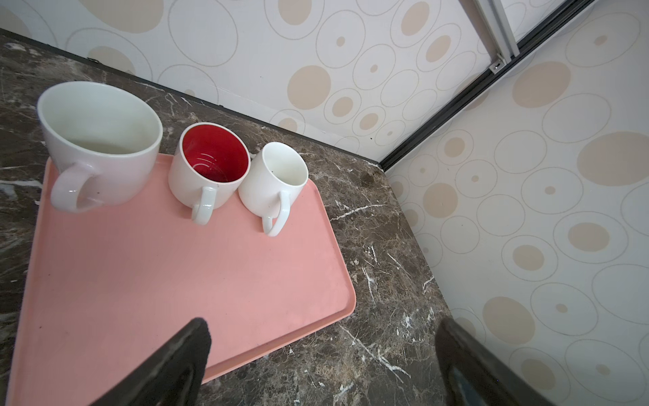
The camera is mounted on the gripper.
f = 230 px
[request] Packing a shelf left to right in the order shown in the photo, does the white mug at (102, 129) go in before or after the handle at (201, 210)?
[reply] before
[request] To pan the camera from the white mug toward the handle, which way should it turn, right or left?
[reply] right
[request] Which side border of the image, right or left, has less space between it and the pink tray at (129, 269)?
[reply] left
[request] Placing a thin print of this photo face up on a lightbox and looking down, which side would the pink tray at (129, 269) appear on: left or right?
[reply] left
